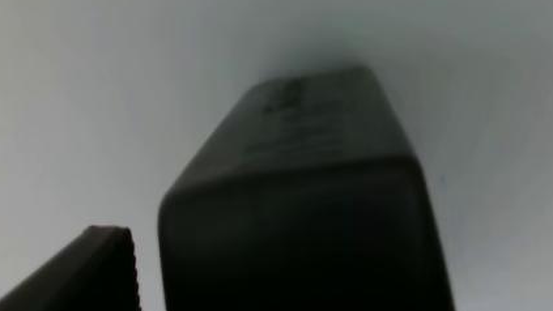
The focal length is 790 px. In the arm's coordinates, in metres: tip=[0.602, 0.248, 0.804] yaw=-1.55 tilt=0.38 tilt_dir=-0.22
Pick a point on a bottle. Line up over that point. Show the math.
Bottle: pixel (305, 220)
Where the gripper would land: (371, 246)
Offset right in the picture ≈ -0.012 m
Offset up in the picture ≈ 0.010 m
Picture right, in the arm's axes = (cos(yaw), sin(yaw)) = (cos(-1.55), sin(-1.55)) = (0.021, -1.000)
Picture up, in the arm's axes = (-sin(yaw), cos(yaw)) = (1.000, 0.021)
Move = offset right * picture right + offset up * picture up = -0.012 * (0.021, -1.000) + 0.010 * (1.000, 0.021) = (0.010, 0.012) m
Target = tip + move = (0.602, 0.248) + (0.010, 0.012) = (0.612, 0.260) m
Length of the move = sqrt(0.010^2 + 0.012^2) = 0.016 m
Already lined up (within 0.02 m)? 0.016 < 0.02, so yes
